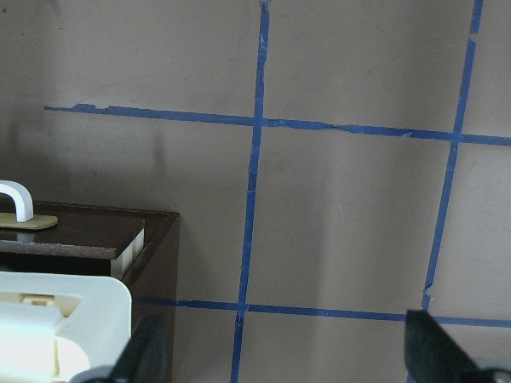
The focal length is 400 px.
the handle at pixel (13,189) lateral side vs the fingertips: left
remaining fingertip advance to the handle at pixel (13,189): 20cm
